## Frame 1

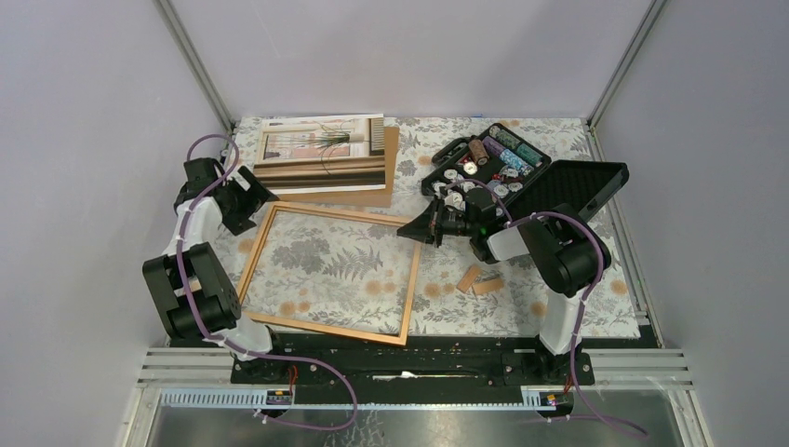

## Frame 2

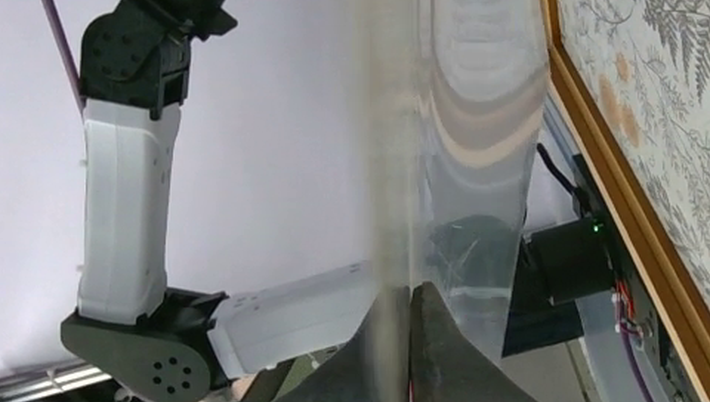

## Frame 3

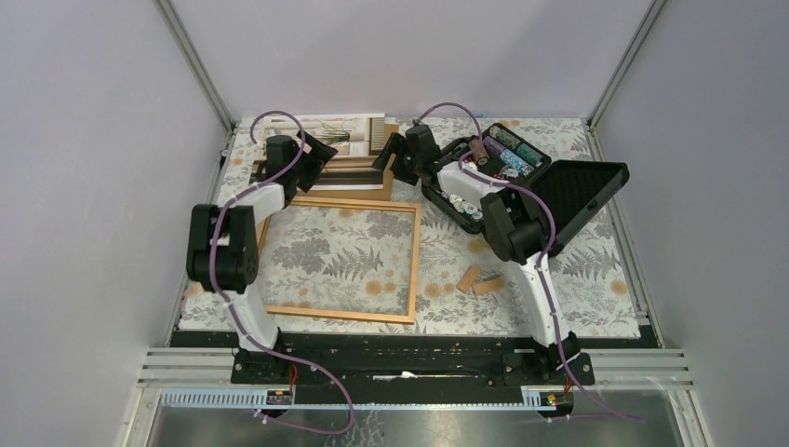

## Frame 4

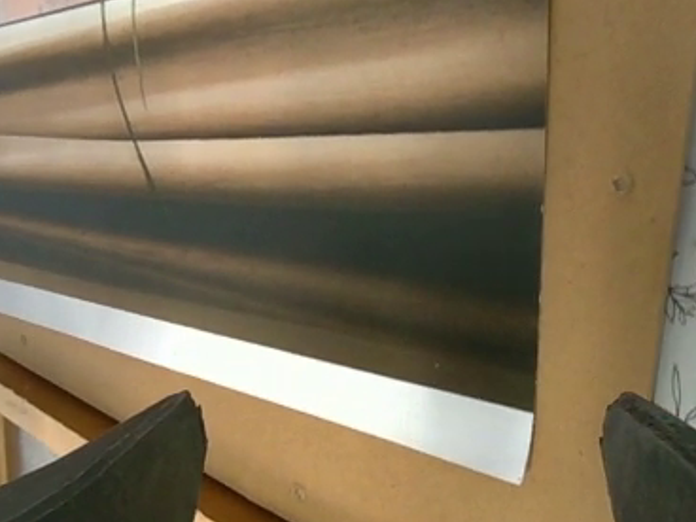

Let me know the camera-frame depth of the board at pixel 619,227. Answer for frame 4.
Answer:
16.6 cm.
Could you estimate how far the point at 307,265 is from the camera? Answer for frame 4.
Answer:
23.9 cm.
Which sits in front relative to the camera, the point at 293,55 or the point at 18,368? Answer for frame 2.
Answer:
The point at 293,55.
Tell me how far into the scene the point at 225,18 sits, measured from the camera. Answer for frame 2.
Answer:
49.4 cm.
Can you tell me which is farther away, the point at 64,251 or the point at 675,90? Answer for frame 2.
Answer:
The point at 64,251.
